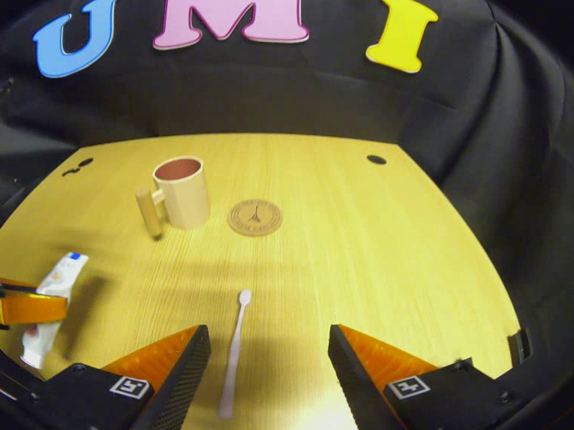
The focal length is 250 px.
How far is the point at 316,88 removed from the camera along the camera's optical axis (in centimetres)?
54.9

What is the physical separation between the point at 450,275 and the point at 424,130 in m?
0.56

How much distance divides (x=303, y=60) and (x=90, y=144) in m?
0.71

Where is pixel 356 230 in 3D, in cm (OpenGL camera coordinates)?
(11.3, -2.7, -37.7)

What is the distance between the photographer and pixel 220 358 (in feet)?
0.67

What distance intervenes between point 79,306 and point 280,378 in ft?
0.93

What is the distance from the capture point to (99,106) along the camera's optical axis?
46.0 cm

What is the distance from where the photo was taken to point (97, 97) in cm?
43.2

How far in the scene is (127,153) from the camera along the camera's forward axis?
21.12 inches

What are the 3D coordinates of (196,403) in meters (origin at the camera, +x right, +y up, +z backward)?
(-0.082, -0.212, -0.155)

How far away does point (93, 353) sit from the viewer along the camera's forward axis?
0.17 meters

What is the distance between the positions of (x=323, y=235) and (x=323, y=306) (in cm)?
13.1

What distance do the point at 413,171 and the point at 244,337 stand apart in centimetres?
58.5

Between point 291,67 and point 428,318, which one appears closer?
point 428,318

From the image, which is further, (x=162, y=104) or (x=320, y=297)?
(x=162, y=104)

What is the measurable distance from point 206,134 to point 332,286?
1.913ft

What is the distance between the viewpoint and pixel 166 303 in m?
0.25

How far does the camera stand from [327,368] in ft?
0.66

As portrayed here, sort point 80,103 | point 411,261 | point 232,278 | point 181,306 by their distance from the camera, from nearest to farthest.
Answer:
1. point 181,306
2. point 232,278
3. point 411,261
4. point 80,103

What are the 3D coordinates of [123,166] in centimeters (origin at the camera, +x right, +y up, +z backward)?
(-39.3, 14.0, -48.0)

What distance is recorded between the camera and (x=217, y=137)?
63.3 cm

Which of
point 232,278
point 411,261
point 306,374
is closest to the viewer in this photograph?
point 306,374

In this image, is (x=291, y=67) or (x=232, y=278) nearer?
(x=232, y=278)
